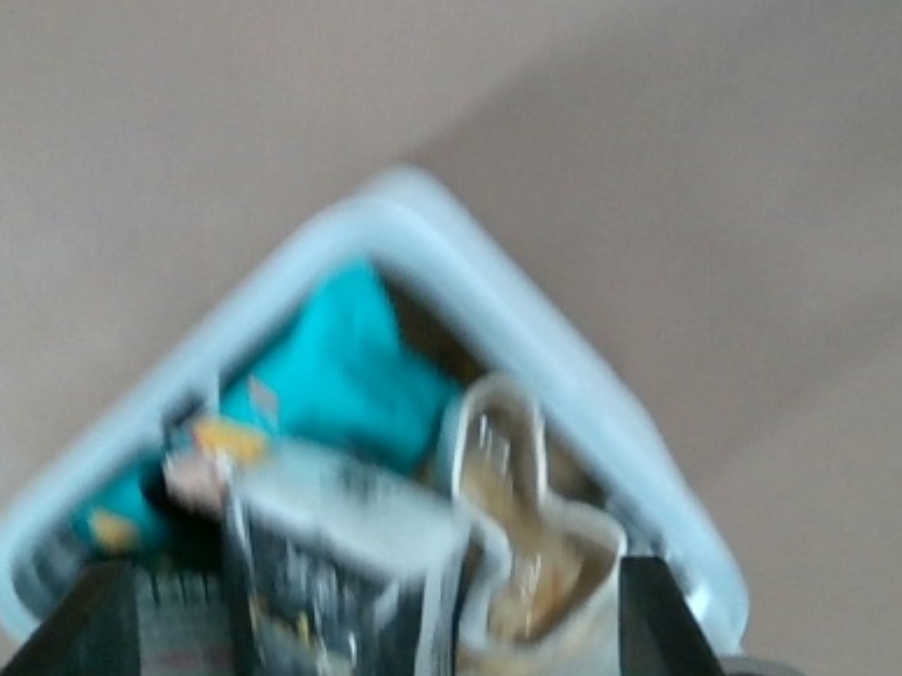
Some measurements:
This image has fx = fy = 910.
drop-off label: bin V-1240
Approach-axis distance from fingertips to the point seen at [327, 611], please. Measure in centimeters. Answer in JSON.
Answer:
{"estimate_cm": 3.1}
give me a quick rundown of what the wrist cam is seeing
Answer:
A pale blue-white bin with rounded corners sits on a plain brownish-grey surface, holding a jumble of what look like packages. Inside there's a bright teal item, a dark package with a pale top, and a clear or brownish piece with a pale, curvy outline. The image is blurry, and dark gripper fingers show along the bottom edge.
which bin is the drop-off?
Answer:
The drop-off is bin V-1240.
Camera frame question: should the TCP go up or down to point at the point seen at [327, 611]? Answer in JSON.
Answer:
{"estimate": "down"}
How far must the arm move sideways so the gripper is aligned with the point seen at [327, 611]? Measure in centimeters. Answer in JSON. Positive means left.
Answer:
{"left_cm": 1.3}
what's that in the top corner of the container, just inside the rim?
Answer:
a bright teal packet or wrapper
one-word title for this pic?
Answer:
Bin
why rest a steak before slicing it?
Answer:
Resting helps the meat hold on to its juices, so less runs out when you cut it.
